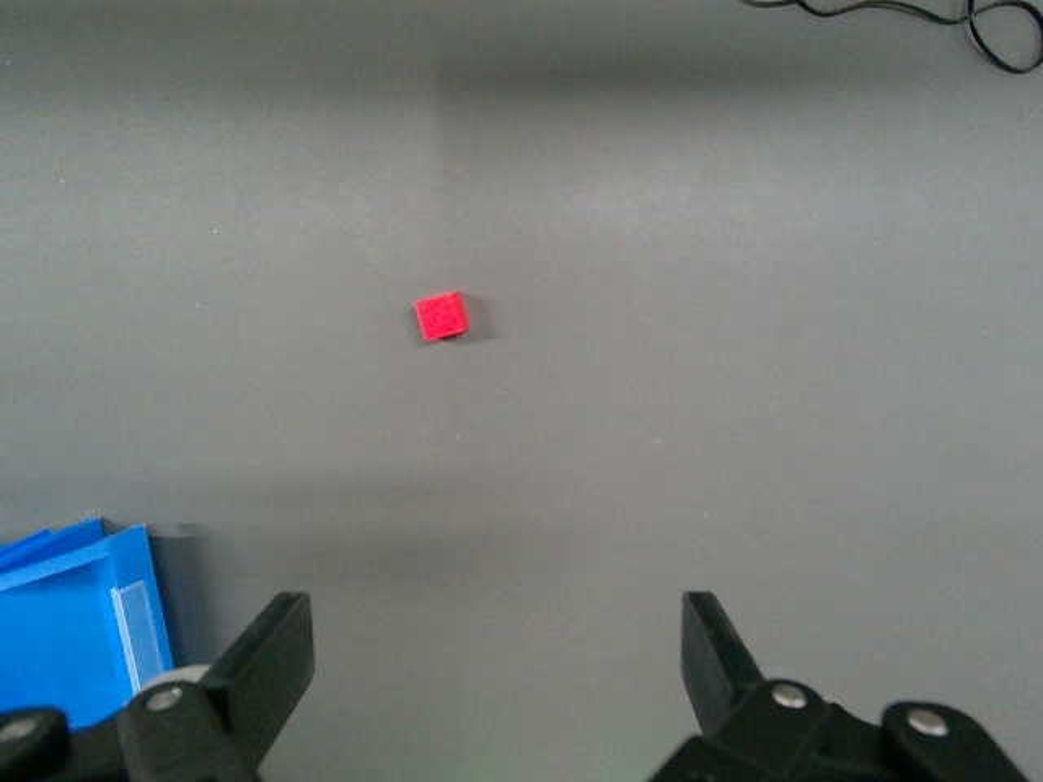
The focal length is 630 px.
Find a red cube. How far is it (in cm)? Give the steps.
Position in the image: (440, 313)
Edge pixels: (419, 321), (465, 311)
Apparent size = sqrt((465 - 419)^2 + (321 - 311)^2) = 47 px
Real size ≈ 4.1 cm
Distance from the camera = focal length * real size / apparent size = 630 * 4.1 / 47 = 55.0 cm
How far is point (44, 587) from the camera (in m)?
0.608
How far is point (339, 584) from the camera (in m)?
0.636
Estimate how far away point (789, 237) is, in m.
0.564
